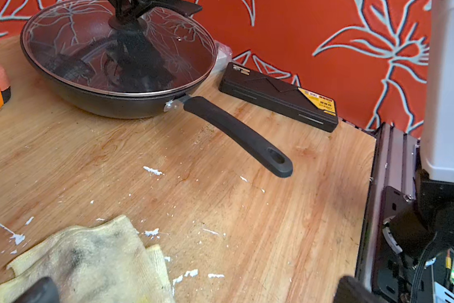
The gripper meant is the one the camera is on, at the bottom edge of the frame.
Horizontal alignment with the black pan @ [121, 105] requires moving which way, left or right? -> left
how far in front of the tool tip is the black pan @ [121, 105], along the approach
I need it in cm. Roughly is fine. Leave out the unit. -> 31
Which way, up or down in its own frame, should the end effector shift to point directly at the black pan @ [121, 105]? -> down
